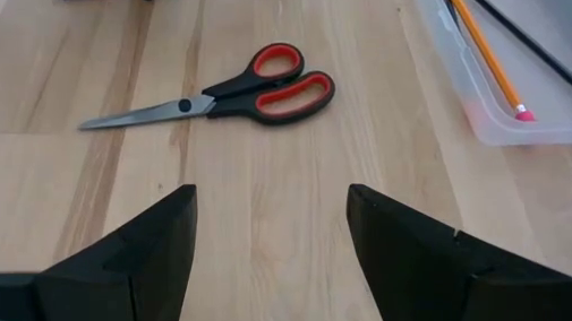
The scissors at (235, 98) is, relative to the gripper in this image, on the left.
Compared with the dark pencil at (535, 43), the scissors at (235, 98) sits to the left in the photo.
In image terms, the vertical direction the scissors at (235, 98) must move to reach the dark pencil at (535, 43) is up.
